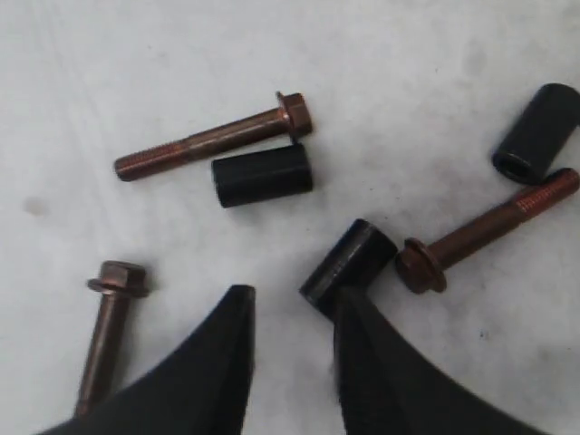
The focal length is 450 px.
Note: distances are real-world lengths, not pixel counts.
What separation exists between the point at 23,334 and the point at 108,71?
0.330 feet

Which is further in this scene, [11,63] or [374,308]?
[11,63]

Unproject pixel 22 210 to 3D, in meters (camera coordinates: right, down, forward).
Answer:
(-0.098, 0.004, 0.164)

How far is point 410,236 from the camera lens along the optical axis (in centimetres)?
16.2

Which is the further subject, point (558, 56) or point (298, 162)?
point (558, 56)

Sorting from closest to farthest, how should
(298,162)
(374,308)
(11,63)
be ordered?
(374,308)
(298,162)
(11,63)

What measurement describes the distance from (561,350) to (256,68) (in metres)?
0.149

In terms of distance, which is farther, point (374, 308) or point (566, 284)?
point (566, 284)

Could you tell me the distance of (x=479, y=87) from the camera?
17.3 centimetres

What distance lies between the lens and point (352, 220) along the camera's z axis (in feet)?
0.536

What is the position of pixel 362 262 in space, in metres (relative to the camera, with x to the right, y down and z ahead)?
(0.024, 0.021, 0.149)

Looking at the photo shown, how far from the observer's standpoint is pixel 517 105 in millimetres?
172

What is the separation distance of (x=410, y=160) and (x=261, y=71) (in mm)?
67

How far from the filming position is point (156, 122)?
17.0 cm

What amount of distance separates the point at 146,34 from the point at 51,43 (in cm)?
3.7

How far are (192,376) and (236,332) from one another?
17 mm

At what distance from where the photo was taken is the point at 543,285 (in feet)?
0.522

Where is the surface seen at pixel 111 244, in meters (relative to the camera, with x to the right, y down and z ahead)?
(-0.065, 0.017, 0.162)

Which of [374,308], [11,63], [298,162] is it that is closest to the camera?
[374,308]

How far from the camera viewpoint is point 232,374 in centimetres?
8.4

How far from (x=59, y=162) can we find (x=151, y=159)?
37 mm

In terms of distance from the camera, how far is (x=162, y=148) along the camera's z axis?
0.161 m

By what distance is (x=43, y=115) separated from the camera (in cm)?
17.1
